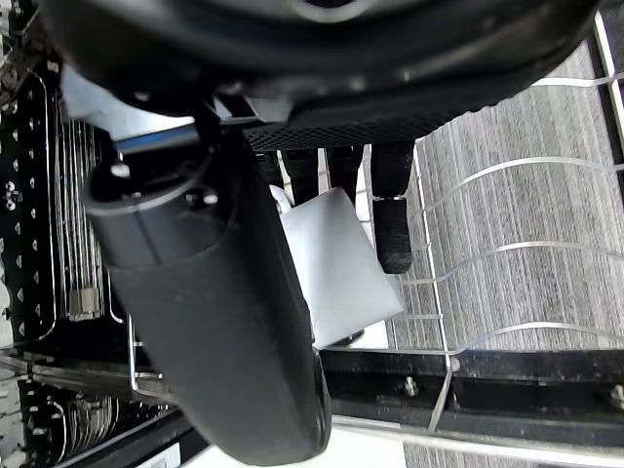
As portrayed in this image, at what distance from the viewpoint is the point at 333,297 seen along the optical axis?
13.4 cm

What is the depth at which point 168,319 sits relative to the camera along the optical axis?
2.07 inches

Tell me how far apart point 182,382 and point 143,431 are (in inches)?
9.40

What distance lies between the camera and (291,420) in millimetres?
71

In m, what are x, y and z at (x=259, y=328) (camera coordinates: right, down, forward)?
(-0.012, 0.018, 0.058)

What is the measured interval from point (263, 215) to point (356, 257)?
0.08 m

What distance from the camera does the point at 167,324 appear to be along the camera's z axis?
53 mm

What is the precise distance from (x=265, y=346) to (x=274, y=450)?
36 mm

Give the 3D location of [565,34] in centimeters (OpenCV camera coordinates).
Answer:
(3.7, -3.1, 4.3)

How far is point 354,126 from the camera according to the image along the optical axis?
87mm

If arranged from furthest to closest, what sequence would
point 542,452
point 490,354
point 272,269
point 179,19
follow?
point 490,354, point 542,452, point 272,269, point 179,19

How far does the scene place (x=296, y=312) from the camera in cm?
6.9

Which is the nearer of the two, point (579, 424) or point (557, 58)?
point (557, 58)

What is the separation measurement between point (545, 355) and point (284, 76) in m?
0.18

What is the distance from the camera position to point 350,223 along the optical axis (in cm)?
14.1

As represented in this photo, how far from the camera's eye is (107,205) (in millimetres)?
44

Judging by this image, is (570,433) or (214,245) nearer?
(214,245)

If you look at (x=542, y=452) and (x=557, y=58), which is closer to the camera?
(x=557, y=58)

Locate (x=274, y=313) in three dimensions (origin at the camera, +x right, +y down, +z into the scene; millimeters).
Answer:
(-9, 15, 60)

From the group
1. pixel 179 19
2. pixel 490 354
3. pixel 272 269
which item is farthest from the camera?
pixel 490 354

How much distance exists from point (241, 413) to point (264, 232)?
0.04m

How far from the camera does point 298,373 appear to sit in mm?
68

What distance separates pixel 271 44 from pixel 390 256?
0.360 ft
